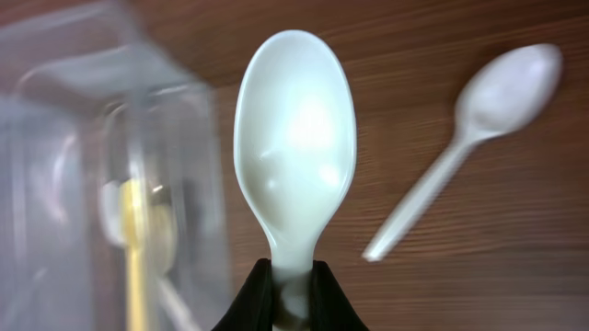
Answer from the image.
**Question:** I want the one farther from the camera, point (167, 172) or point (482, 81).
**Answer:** point (167, 172)

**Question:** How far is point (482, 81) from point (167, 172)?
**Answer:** 9.6 inches

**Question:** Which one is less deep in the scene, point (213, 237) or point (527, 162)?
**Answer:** point (527, 162)

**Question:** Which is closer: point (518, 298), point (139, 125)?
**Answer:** point (518, 298)

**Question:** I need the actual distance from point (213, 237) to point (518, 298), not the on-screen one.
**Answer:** 8.4 inches

